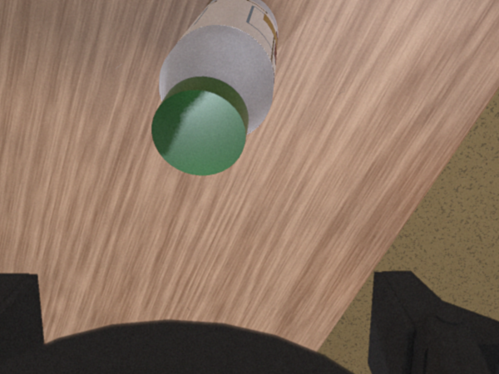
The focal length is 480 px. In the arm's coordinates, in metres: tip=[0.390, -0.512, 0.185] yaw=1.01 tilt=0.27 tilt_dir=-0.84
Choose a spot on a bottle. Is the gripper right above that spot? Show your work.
Bottle: at (216, 85)
Where the gripper would land: (244, 136)
Offset right in the image ≈ -0.007 m
Offset up in the image ≈ 0.028 m
Image right, in the arm's axes = (cos(yaw), sin(yaw)) = (cos(1.01), sin(1.01)) = (0.532, 0.847)
Image up, in the arm's axes = (-sin(yaw), cos(yaw)) = (-0.847, 0.532)
Move = offset right * image right + offset up * image up = -0.007 * (0.532, 0.847) + 0.028 * (-0.847, 0.532) = (-0.027, 0.009) m
Goal = tip + move = (0.390, -0.512) + (-0.027, 0.009) = (0.363, -0.503) m
Length of the move = sqrt((-0.027)^2 + 0.009^2) = 0.028 m
Lined up (within 0.02 m)? 0.028 >= 0.02, so no
